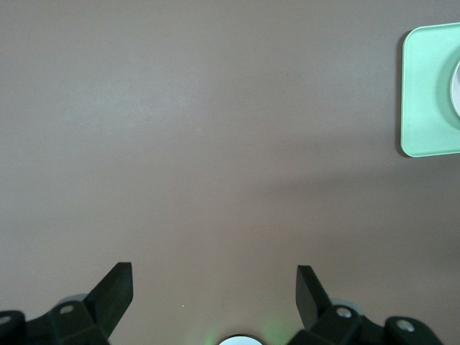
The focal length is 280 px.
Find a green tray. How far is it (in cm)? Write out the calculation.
Position in the image: (430, 121)
Edges: (430, 26), (430, 155)
Apparent size = 155 − 26 = 129 px
True size ≈ 26.7 cm
Distance = focal length × true size / apparent size = 280 × 26.7 / 129 = 58.0 cm
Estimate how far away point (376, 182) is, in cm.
62.8
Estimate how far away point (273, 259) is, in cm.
66.2
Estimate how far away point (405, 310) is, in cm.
69.2
